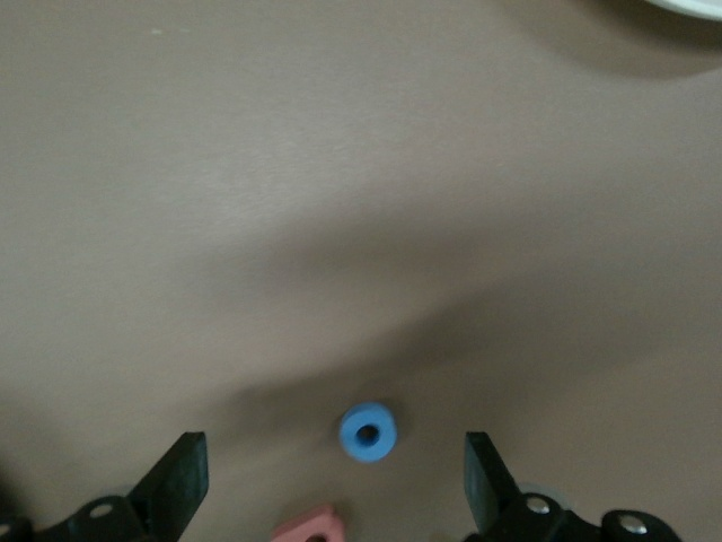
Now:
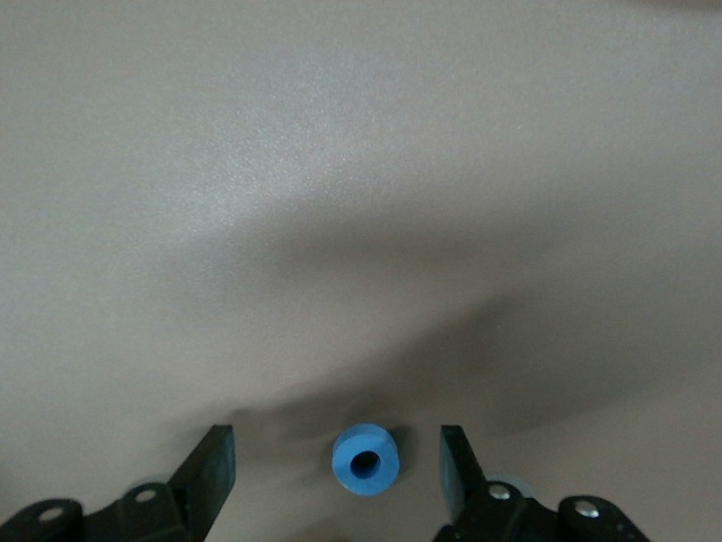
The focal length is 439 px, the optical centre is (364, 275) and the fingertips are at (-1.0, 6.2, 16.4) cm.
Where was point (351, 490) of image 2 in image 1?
[355, 458]
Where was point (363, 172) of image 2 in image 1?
[368, 182]
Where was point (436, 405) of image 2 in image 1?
[434, 380]
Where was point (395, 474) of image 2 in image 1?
[393, 443]
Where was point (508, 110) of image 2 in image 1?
[501, 126]
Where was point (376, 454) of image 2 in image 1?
[377, 427]
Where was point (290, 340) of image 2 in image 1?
[299, 327]
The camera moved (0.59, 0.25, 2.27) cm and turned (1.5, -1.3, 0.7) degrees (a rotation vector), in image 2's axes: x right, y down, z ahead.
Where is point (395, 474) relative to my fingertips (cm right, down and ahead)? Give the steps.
In image 1: (393, 443)
Lens distortion: small
Without the rotation = (393, 443) rotated by (-1.5, 1.3, -0.7) degrees = (406, 456)
Disparity in y = 456 - 474 = -18 px
Pixels from centre = 456 - 275 = 181 px
Depth = (focal length × move down - pixels from centre × move ahead) / disparity = (439 × 0.25 - 181 × 2.27) / (-18) = (109.75 - 410.87) / (-18) = -301.12 / (-18) = 16.7 cm
Right of the camera = (x - centre x) × depth / focal length = (395 - 364) × 16.7 / 439 = 1.2 cm
Down from the camera = (y - centre y) × depth / focal length = (474 - 275) × 16.7 / 439 = 7.6 cm
Offset = (right, down, depth) - fingertips = (1.2, 7.6, 16.7) - (-1.0, 6.2, 16.4) = (2.2, 1.4, 0.3) cm
Would closing now pinch that exact spot? maybe
